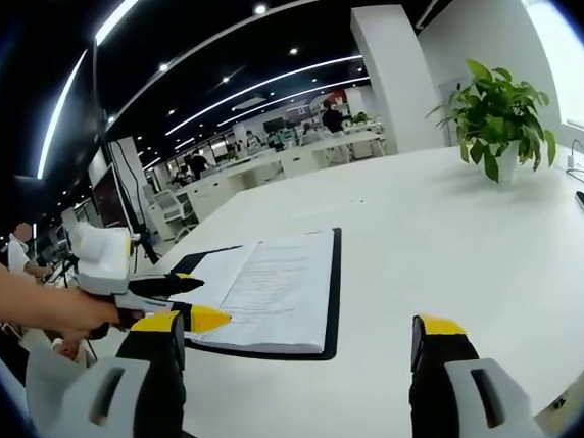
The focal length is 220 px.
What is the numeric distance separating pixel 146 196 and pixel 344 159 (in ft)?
13.607

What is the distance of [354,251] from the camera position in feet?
1.267

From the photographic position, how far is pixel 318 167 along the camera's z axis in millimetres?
2615

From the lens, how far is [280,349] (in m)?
0.232

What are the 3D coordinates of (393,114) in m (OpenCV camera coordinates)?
(1.277, -1.326, 2.279)

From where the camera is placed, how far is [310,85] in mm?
5441

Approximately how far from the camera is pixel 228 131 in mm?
5631

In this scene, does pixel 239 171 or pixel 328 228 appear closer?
pixel 328 228

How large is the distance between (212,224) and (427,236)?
782 mm

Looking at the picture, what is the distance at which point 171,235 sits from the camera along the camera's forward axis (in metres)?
3.190

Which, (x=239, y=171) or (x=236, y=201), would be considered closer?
(x=236, y=201)

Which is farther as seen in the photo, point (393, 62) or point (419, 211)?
point (393, 62)

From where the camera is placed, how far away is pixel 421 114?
218.9cm

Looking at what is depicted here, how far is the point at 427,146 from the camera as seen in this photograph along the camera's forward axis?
234.5 centimetres

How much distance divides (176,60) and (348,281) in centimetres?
340.8

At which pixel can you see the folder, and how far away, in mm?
(286,277), 366 mm

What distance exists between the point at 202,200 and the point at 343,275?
282.6cm

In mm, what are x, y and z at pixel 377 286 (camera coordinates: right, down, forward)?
(126, 99, 289)
